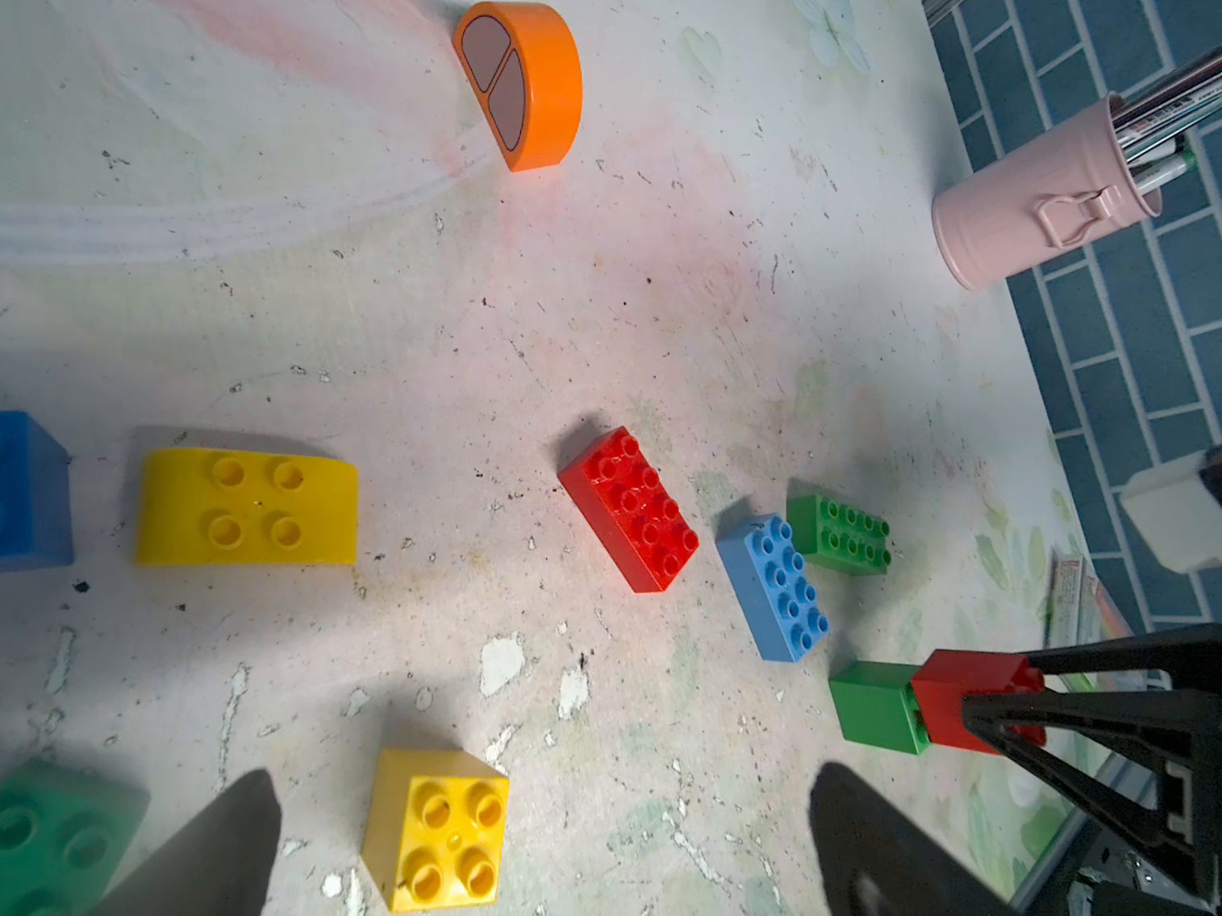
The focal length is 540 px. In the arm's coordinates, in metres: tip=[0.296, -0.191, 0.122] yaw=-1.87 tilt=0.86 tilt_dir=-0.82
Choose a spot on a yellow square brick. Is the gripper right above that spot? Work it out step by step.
Yellow square brick: pixel (436, 829)
Spot straight below the gripper: (382, 695)
Gap right in the picture ≈ 0.006 m
Gap up in the picture ≈ -0.029 m
Picture right, in the arm's axes = (cos(yaw), sin(yaw)) = (cos(-1.87), sin(-1.87)) = (-0.295, -0.956)
Picture up, in the arm's axes = (-sin(yaw), cos(yaw)) = (0.956, -0.295)
Move = gap right · picture right + gap up · picture up = 0.006 · (-0.295, -0.956) + (-0.029) · (0.956, -0.295) = (-0.029, 0.003) m
New position = tip + move = (0.296, -0.191) + (-0.029, 0.003) = (0.267, -0.188) m
Distance to move = √((-0.029)² + 0.003²) = 0.029 m
Lined up (within 0.02 m)? 0.029 ≥ 0.02, so no
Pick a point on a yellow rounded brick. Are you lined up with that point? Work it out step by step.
Yellow rounded brick: pixel (248, 506)
Spot straight below the gripper: (382, 695)
Gap right in the picture ≈ -0.048 m
Gap up in the picture ≈ 0.055 m
Picture right, in the arm's axes = (cos(yaw), sin(yaw)) = (cos(-1.87), sin(-1.87)) = (-0.295, -0.956)
Picture up, in the arm's axes = (-sin(yaw), cos(yaw)) = (0.956, -0.295)
Move = gap right · picture right + gap up · picture up = -0.048 · (-0.295, -0.956) + 0.055 · (0.956, -0.295) = (0.067, 0.030) m
New position = tip + move = (0.296, -0.191) + (0.067, 0.030) = (0.363, -0.161) m
Distance to move = √(0.067² + 0.030²) = 0.073 m
Lined up (within 0.02 m)? 0.073 ≥ 0.02, so no
